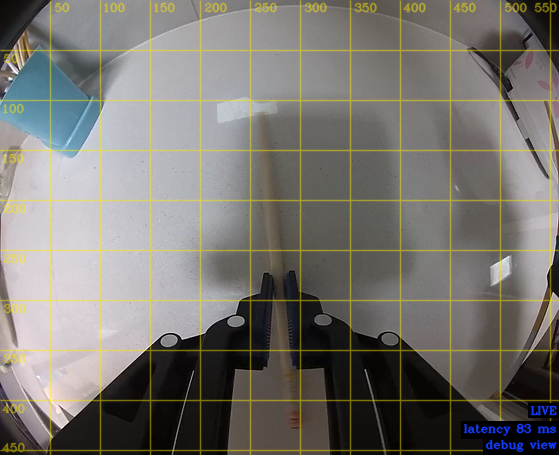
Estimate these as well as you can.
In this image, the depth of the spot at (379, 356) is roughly 2.4 in.
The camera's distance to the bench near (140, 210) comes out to 5.5 in.
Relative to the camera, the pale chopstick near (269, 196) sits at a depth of 5.3 in.
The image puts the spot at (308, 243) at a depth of 5.2 in.
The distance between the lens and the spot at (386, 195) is 5.2 in.
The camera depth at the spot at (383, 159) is 5.4 in.
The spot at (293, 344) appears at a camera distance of 2.9 in.
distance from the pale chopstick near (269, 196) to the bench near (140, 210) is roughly 3.9 in
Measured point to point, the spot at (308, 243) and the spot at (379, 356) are 3.2 in apart.
